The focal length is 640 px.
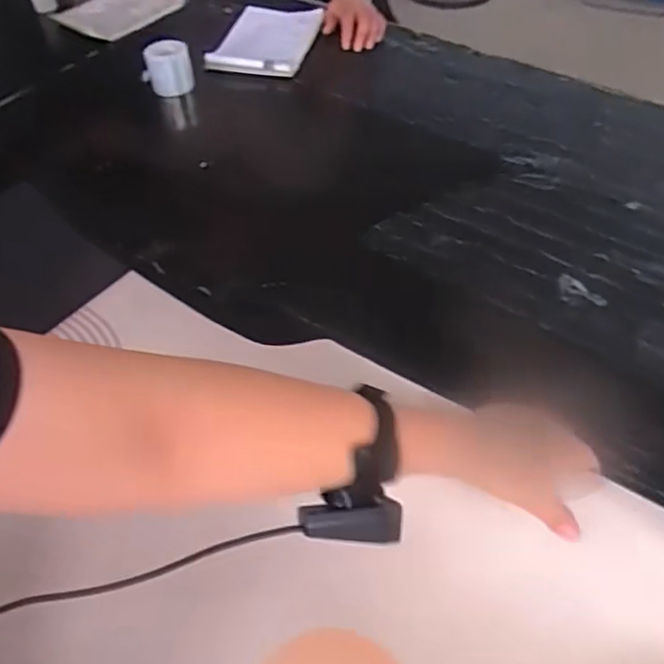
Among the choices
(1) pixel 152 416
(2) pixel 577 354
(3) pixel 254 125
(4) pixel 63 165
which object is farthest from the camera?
(4) pixel 63 165

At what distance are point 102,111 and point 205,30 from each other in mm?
255

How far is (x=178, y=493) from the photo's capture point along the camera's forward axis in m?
0.35

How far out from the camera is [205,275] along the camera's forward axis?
789 mm

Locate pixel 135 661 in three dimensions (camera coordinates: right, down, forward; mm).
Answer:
(-148, 249, 479)

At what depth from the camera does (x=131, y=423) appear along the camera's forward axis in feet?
1.07

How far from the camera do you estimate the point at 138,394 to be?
0.34 m

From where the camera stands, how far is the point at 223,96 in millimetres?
1121

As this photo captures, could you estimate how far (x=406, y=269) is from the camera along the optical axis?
771mm

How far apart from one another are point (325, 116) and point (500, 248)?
437mm

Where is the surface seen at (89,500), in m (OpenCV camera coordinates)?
(-0.124, 0.087, 0.326)

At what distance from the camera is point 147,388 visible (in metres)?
0.34

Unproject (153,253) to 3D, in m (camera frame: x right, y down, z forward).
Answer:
(-0.222, -0.098, 0.791)

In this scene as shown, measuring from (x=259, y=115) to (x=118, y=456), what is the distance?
91.3cm

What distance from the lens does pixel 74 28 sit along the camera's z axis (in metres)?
1.21

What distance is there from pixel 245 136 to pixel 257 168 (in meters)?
0.06

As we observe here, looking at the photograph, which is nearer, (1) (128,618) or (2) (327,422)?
(2) (327,422)

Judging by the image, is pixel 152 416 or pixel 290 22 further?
pixel 290 22

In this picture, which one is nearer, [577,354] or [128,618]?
[128,618]

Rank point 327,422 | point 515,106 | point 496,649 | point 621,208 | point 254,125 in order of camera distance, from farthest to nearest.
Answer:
point 254,125
point 515,106
point 621,208
point 496,649
point 327,422

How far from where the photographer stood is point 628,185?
849 millimetres

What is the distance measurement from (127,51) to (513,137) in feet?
2.33
